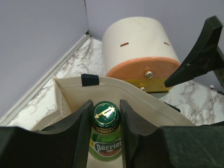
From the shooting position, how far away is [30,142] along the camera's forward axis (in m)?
0.042

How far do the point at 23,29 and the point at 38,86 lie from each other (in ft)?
0.731

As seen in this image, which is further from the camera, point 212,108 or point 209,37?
point 212,108

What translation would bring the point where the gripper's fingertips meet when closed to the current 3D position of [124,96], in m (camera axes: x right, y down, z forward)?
(0.032, 0.005, 0.173)

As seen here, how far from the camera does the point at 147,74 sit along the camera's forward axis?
346 mm

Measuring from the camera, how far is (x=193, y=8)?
44.0cm

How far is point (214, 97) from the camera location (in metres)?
0.570

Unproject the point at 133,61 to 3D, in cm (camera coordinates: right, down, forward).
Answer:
(4.7, -5.7, 32.1)

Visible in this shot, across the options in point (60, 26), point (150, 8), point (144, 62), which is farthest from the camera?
point (60, 26)

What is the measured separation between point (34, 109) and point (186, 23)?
0.630 metres

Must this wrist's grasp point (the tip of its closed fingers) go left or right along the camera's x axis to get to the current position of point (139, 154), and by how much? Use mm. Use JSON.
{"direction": "right", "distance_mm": 18}

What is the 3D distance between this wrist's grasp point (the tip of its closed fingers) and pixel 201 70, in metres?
0.167

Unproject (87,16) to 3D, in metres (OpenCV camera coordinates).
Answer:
(-0.127, -0.342, 0.673)

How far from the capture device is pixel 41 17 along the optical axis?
1.487ft

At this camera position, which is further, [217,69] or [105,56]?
[105,56]

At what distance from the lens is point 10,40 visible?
39.5 cm

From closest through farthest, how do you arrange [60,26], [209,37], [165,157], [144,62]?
[165,157] < [209,37] < [144,62] < [60,26]

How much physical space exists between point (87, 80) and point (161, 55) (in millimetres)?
184

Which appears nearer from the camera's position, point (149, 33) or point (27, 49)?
point (149, 33)

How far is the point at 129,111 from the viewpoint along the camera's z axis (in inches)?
4.21

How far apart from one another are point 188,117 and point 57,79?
48.6 centimetres

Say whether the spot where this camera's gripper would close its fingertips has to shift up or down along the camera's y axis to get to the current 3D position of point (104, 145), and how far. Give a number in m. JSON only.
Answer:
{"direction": "down", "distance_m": 0.041}

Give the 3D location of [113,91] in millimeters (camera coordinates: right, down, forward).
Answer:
(1, 12, 320)

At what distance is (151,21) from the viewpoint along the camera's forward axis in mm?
404

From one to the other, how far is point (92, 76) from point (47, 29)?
0.341 meters

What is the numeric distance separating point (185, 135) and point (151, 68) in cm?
32.5

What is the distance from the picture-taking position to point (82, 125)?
95mm
